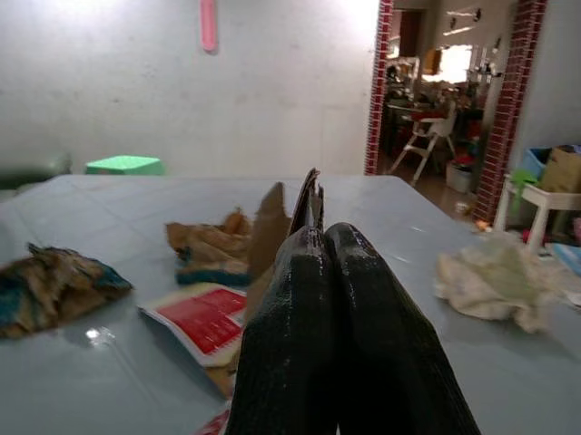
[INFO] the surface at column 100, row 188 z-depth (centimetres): 76.1
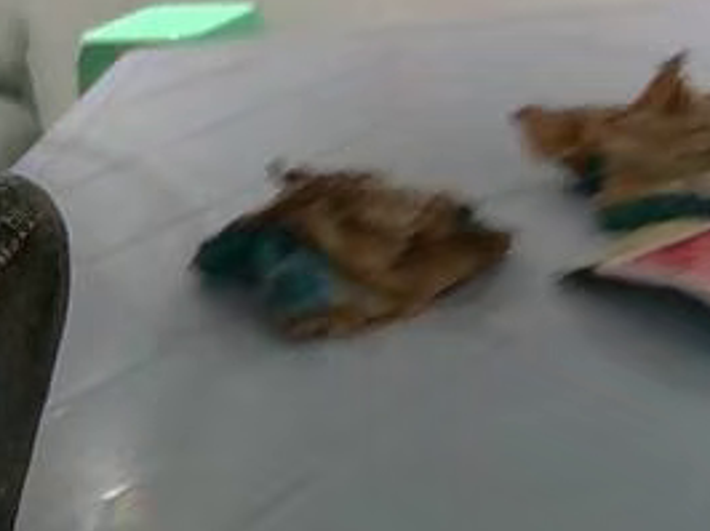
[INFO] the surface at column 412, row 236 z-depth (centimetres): 47.7
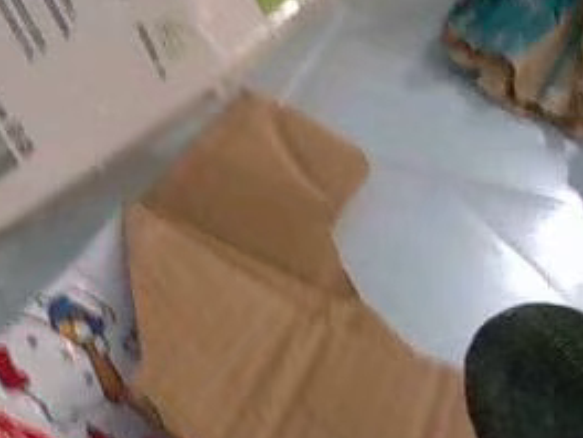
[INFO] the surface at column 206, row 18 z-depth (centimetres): 22.7
